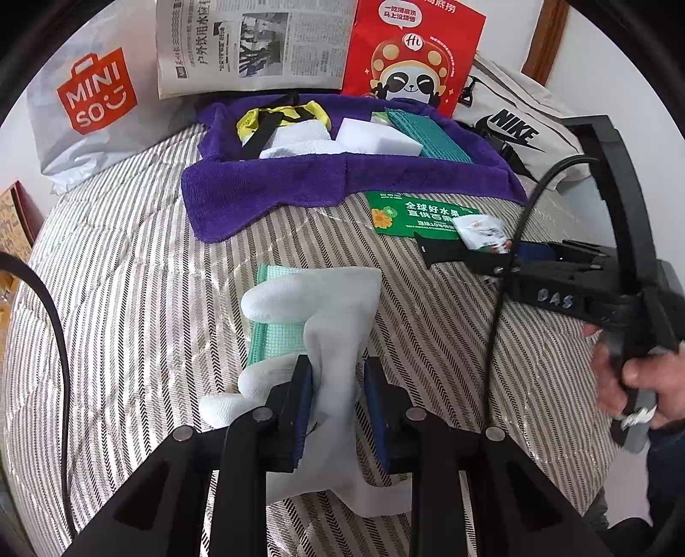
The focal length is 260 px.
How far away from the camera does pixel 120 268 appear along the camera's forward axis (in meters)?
0.144

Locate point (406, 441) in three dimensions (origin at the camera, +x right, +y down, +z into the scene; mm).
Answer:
(20, 44, 69)

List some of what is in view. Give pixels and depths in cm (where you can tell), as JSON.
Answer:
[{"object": "red panda bag", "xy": [411, 55]}, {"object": "white towel", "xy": [299, 136], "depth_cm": 22.4}, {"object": "newspaper", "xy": [253, 43]}, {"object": "Miniso bag", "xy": [90, 103]}, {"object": "white glove", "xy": [329, 326], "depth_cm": 12.5}, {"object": "folded mint cloth", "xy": [273, 338], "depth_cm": 12.8}]

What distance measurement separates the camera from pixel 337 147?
20.2cm

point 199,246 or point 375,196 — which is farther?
point 375,196

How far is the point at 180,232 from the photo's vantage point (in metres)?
0.168

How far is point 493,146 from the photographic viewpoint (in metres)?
0.351

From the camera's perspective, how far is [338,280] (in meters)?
0.142

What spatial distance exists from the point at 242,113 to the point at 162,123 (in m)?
0.110

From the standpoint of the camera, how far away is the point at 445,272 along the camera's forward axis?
0.604 feet

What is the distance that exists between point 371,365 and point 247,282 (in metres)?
0.091

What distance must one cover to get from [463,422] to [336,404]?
0.254 feet

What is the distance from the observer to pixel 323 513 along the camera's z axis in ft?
0.302

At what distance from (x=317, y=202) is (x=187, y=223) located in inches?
4.11

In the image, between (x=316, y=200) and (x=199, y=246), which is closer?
(x=199, y=246)

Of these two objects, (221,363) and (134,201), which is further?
(134,201)

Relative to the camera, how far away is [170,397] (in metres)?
0.109

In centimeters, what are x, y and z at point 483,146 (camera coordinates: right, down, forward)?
(19.8, -20.5, 27.5)
